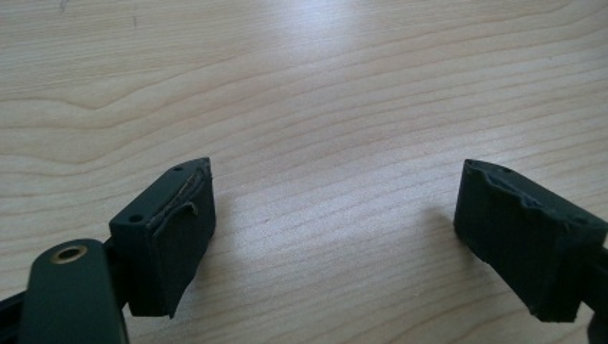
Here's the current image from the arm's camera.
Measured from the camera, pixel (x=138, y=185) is 11 cm away.
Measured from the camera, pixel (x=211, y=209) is 9 cm away.
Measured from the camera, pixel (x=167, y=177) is 8 cm away.
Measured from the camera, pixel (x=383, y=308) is 9 cm away.
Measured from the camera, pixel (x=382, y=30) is 14 cm away.
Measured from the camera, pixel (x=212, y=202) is 9 cm away.
